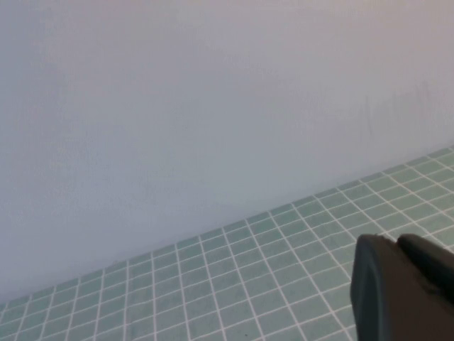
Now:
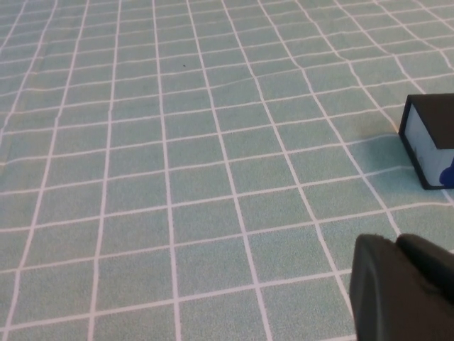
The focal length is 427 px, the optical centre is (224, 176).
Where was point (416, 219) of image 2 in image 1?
out of view
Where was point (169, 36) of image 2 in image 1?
[224, 299]
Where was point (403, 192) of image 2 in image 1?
out of view
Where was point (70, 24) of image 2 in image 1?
[142, 297]
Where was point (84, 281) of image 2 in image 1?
out of view
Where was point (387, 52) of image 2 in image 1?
hidden
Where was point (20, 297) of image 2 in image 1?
out of view
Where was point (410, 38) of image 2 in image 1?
hidden
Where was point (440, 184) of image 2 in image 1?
out of view
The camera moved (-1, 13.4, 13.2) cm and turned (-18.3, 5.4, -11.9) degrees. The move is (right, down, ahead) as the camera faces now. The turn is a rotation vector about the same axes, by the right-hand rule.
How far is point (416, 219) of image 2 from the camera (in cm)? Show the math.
Same point in image 1: out of view, so can't triangulate
Depth ≈ 27.8 cm
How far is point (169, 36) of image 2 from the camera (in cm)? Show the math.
Same point in image 1: (224, 299)
Lens distortion: small
With the camera's turn undone = (224, 299) rotated by (18.3, -5.4, 11.9) degrees = (174, 154)
Parallax in y = 154 - 36 = 118 px
Pixels from centre = 154 - 176 = -22 px
Depth = (focal length · move down - pixels from centre · move ahead) / parallax = (427 · 13.4 - (-22) · 13.2) / 118 = (5721.8 - (-290.4)) / 118 = 6012.2 / 118 = 51.0 cm
